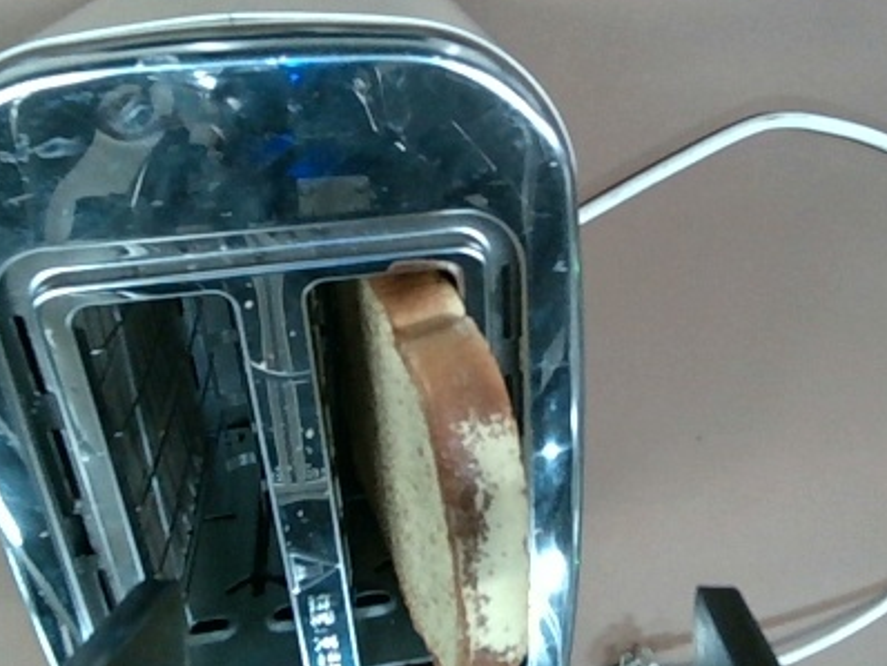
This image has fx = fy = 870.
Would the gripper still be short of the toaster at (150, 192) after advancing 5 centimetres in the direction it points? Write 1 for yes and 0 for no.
0
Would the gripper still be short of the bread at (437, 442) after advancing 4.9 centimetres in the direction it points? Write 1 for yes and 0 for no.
0
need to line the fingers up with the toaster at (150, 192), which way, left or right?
left
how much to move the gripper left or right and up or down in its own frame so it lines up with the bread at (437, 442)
0.3 centimetres to the left, then 2.6 centimetres up
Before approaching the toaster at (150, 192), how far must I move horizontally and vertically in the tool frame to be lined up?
6.4 centimetres to the left, then 7.8 centimetres up
